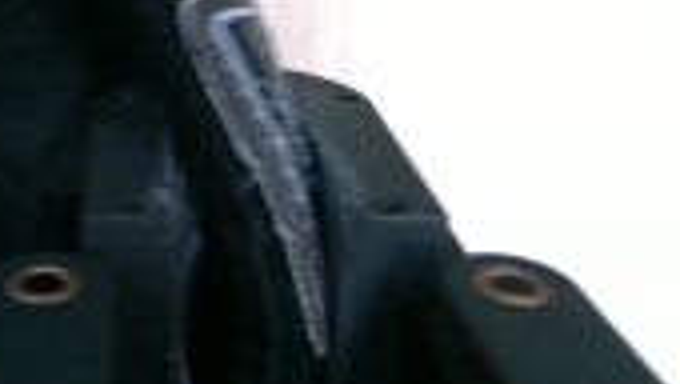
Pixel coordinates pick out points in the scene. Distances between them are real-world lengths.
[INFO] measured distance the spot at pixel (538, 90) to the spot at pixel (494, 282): 4.4 inches.
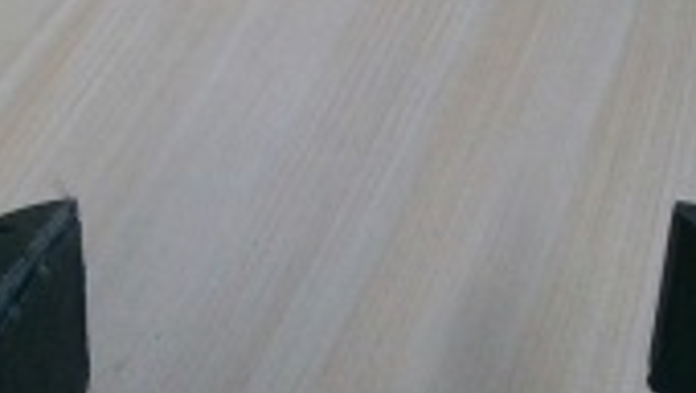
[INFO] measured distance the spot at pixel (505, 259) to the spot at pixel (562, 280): 0.4 inches.
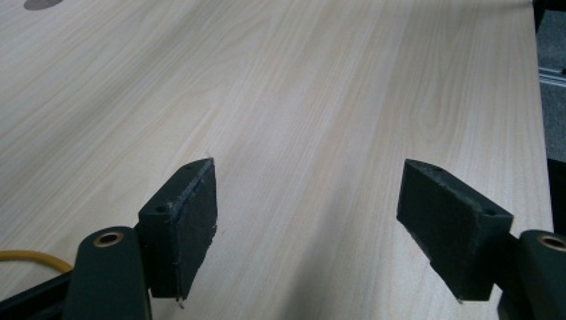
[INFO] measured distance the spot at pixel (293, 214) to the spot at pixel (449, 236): 4.1 inches.
